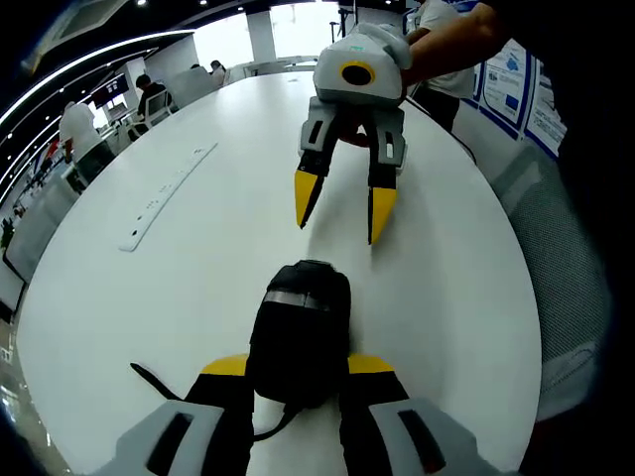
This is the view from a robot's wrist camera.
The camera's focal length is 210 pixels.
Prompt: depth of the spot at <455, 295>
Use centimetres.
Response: Approximately 17.1cm

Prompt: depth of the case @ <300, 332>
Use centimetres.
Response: Approximately 8.2cm

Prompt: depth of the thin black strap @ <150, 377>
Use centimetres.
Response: Approximately 13.3cm

